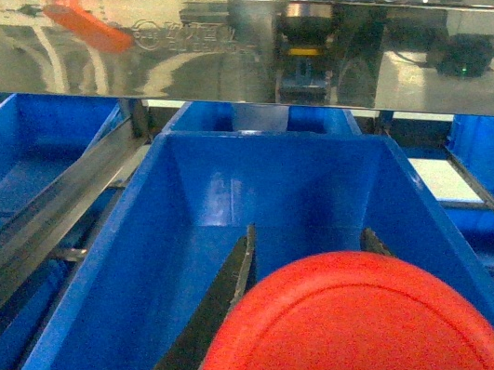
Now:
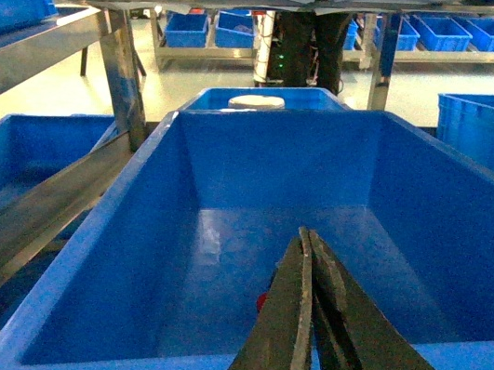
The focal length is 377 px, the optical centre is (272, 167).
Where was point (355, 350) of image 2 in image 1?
on the gripper
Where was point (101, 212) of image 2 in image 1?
[62, 322]
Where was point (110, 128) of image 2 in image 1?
[114, 111]
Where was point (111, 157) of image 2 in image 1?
[112, 148]
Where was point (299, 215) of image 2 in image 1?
[292, 234]
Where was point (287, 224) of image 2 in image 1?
[277, 248]
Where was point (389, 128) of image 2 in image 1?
[389, 161]
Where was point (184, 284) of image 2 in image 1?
[168, 321]
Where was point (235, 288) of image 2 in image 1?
hidden
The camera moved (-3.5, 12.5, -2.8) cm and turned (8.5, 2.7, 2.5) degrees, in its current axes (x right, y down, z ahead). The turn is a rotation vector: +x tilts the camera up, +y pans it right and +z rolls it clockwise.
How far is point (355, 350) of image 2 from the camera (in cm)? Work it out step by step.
Match in image 1: it moves with the camera, so can't triangulate
Depth by eye ≈ 6.5 cm
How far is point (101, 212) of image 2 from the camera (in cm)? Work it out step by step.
Match in image 1: (62, 322)
Lens distortion: small
Corrected for the turn = (62, 322) rotated by (-8.5, -2.7, -2.5) degrees = (29, 409)
Shift in y = 409 − 212 = 197 px
Pixels from centre = 409 − 167 = 242 px
Depth = (focal length × move down − pixels from centre × move ahead) ÷ shift = (377 × 12.5 − 242 × (-2.8)) ÷ 197 = (4712.5 − (-677.6)) ÷ 197 = 5390.1 ÷ 197 = 27.4 cm
